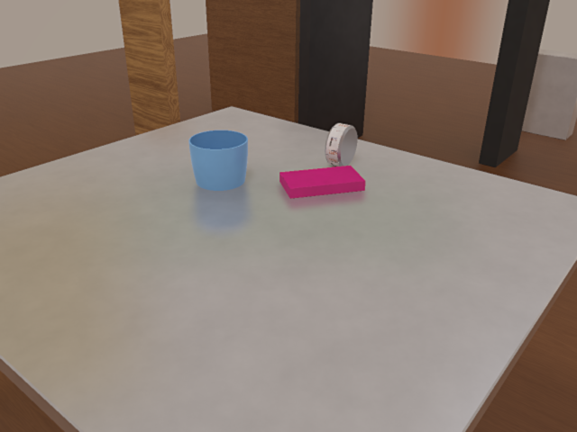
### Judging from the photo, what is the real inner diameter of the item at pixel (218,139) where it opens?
0.104 metres

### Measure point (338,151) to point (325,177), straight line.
0.080 metres

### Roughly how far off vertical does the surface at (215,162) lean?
3°

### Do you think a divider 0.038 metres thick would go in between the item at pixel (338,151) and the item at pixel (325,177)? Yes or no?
no

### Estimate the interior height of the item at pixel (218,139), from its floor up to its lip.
0.075 metres

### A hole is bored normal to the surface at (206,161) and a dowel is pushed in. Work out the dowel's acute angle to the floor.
3°

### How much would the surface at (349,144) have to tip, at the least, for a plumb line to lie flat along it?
0°

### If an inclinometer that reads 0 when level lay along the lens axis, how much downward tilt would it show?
28°

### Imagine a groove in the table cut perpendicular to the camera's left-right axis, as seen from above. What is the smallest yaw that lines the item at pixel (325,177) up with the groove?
75°

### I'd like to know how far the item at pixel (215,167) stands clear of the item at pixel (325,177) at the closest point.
0.063 metres

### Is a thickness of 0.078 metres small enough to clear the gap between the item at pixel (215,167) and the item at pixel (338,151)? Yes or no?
yes

